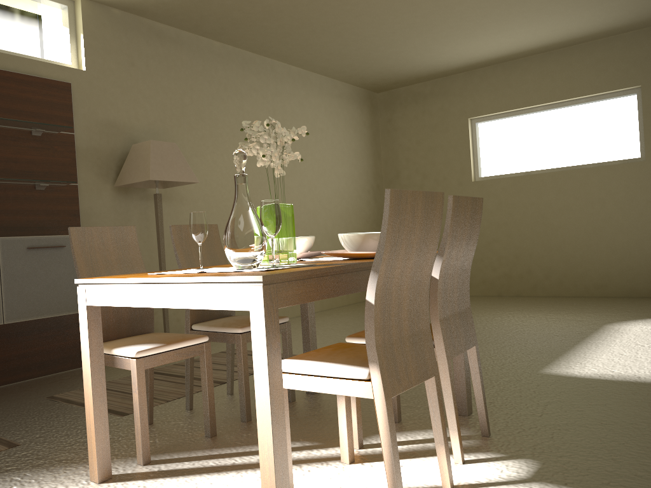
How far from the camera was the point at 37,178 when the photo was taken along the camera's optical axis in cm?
423

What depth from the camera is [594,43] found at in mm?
6544

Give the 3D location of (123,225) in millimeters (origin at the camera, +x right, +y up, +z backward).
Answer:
(-1734, 161, -4829)

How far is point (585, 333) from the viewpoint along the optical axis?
452cm

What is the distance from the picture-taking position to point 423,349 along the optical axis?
75.1 inches

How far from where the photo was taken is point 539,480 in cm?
195

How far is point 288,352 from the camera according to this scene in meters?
3.10

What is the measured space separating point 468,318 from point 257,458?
1054 millimetres

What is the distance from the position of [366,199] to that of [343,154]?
2.56 ft

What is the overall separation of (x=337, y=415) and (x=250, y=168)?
12.4ft

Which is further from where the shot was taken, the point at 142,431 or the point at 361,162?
the point at 361,162

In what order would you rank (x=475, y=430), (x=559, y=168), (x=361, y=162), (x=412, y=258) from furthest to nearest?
(x=361, y=162) → (x=559, y=168) → (x=475, y=430) → (x=412, y=258)

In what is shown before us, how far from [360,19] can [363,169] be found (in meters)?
2.71

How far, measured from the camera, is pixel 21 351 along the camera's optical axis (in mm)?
4071

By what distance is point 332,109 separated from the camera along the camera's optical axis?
7375 mm

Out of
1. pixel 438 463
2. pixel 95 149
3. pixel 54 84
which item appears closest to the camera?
pixel 438 463

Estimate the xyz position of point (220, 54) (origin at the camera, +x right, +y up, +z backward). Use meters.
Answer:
(-1.08, 1.96, -5.84)

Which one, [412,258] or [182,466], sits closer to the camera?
[412,258]

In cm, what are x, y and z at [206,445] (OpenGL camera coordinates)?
(-53, -90, -252)

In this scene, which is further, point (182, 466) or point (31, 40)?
point (31, 40)

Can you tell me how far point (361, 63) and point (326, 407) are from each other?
495cm

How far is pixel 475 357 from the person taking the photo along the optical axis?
240 cm

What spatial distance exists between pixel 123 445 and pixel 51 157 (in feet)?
8.64
